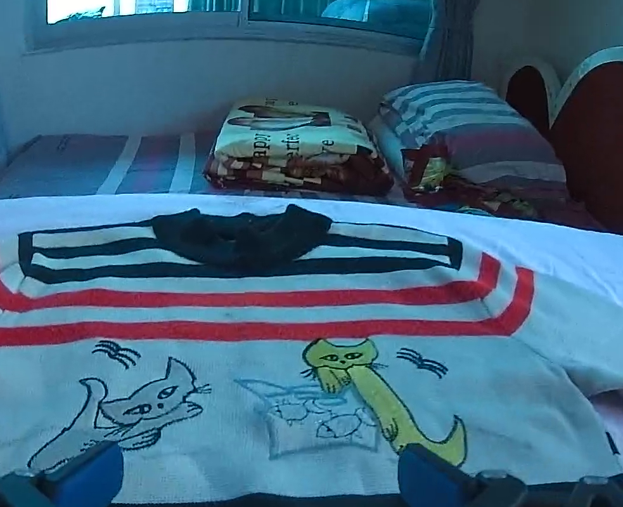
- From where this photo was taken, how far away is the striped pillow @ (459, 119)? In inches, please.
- 53.6 inches
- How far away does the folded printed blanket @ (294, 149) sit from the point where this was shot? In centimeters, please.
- 122.2 centimeters
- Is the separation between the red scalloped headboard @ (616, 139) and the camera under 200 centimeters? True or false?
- true
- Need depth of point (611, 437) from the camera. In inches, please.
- 9.5 inches
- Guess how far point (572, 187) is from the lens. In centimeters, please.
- 147.5 centimeters
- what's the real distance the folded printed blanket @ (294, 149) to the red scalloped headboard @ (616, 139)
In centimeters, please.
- 103.0 centimeters
